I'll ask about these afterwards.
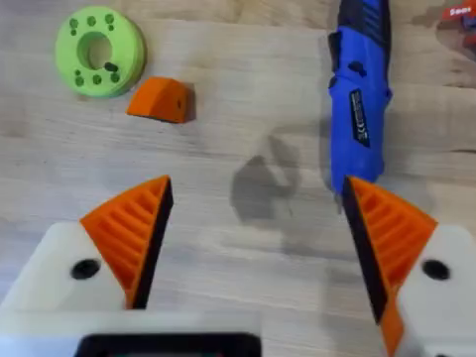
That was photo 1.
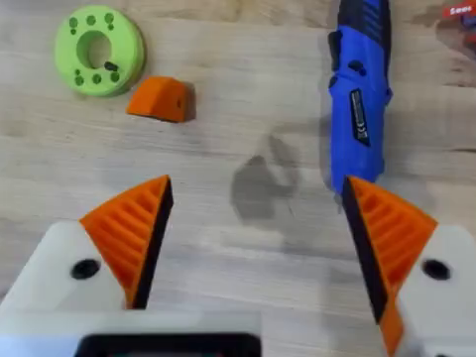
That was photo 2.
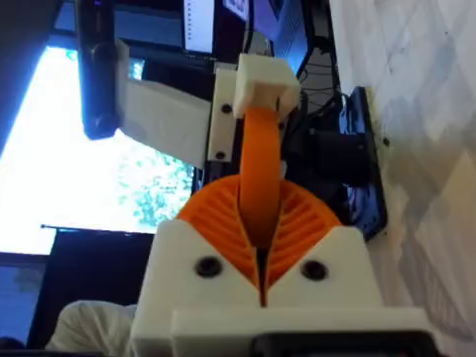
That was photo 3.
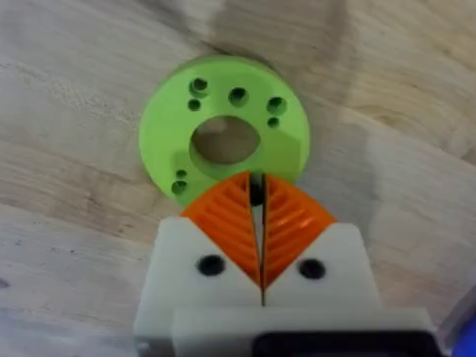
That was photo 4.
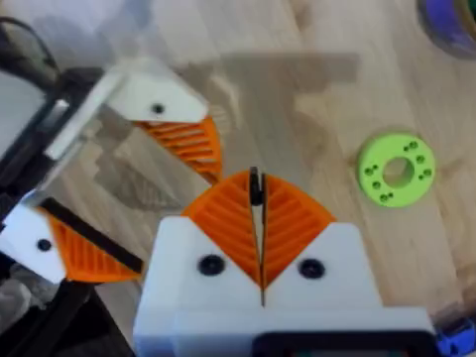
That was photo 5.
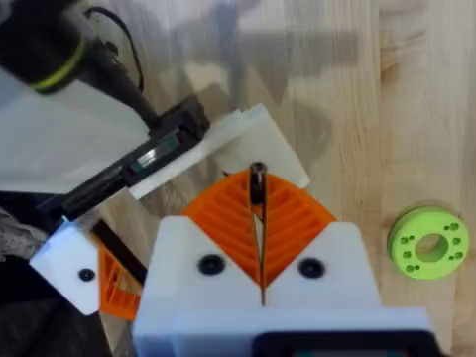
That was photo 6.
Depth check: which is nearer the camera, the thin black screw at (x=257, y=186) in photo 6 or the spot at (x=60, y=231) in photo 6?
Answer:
The thin black screw at (x=257, y=186) in photo 6
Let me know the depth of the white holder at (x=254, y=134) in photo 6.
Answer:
Around 0.20m
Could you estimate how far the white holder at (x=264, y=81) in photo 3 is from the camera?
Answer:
Around 0.21m
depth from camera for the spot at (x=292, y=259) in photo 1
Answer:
Around 0.37m
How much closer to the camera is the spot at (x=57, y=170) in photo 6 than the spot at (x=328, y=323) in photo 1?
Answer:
0.20m
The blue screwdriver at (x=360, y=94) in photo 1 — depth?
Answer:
Around 0.31m
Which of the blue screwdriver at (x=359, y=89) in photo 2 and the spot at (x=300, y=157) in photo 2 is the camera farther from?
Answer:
The spot at (x=300, y=157) in photo 2
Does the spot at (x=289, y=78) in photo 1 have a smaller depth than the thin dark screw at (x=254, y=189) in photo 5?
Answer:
No
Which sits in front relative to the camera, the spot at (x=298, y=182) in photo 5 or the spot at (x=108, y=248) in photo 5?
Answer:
The spot at (x=108, y=248) in photo 5
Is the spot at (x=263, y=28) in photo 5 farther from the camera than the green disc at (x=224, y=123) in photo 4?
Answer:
Yes
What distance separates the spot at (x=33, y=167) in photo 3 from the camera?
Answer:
Around 2.69m
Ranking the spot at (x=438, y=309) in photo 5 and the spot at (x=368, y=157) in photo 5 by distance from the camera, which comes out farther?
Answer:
The spot at (x=438, y=309) in photo 5
